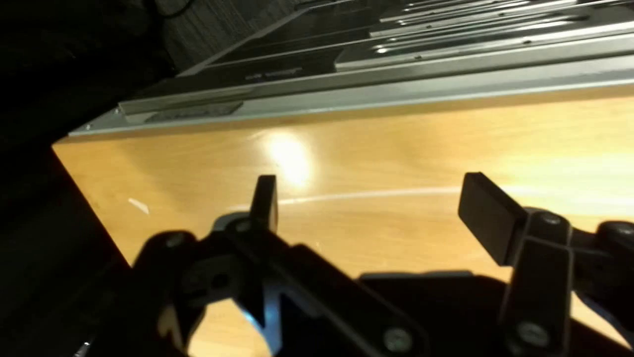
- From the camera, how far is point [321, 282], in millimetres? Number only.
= 82
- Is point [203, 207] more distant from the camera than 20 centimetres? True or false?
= true
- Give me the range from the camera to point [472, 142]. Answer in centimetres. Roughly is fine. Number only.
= 22
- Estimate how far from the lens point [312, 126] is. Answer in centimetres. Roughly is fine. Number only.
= 26
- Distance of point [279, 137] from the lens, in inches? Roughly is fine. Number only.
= 11
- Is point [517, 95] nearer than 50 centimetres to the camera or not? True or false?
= true
